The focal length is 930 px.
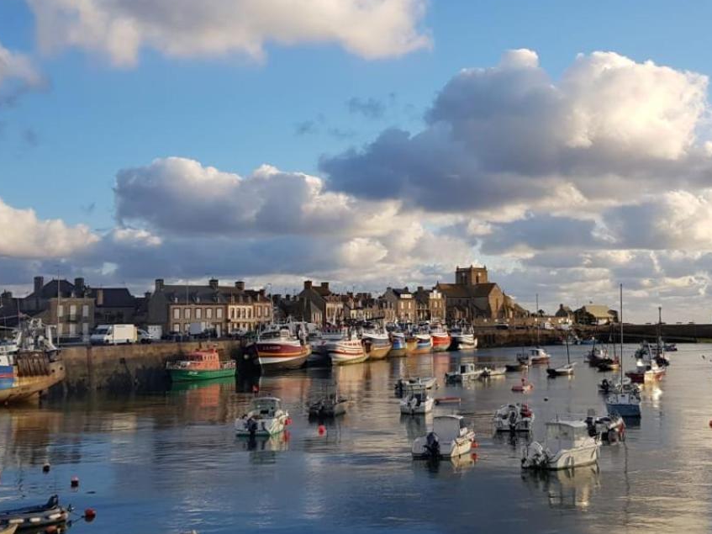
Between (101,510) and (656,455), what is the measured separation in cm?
3526

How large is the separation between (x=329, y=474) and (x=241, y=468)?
20.8ft

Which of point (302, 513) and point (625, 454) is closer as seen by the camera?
point (302, 513)

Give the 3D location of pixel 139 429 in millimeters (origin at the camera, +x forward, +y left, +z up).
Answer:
(81721, 18190, -13896)

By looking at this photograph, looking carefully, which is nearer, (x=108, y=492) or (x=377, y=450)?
(x=108, y=492)

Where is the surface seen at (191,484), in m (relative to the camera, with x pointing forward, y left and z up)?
(53.62, 9.12, -12.27)

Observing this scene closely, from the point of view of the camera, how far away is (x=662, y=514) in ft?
138

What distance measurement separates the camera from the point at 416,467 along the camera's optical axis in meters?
57.4

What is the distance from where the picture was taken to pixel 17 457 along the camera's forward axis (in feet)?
217

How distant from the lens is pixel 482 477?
174 ft

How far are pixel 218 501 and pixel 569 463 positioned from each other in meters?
20.0

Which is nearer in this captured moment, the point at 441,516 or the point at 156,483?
the point at 441,516

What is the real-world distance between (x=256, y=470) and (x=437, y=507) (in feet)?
55.4

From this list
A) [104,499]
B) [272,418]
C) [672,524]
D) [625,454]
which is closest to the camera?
[672,524]

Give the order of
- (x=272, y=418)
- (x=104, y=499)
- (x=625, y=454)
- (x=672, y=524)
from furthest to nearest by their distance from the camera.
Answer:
1. (x=272, y=418)
2. (x=625, y=454)
3. (x=104, y=499)
4. (x=672, y=524)

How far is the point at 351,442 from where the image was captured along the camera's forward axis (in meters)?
70.6

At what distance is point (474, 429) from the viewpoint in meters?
77.2

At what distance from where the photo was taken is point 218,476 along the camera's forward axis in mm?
56499

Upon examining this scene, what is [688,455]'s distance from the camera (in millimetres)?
60679

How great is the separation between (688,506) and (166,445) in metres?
40.8

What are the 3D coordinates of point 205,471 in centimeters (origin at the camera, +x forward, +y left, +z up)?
(5846, 909, -1258)

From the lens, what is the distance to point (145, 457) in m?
64.8

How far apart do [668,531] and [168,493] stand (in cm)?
2639
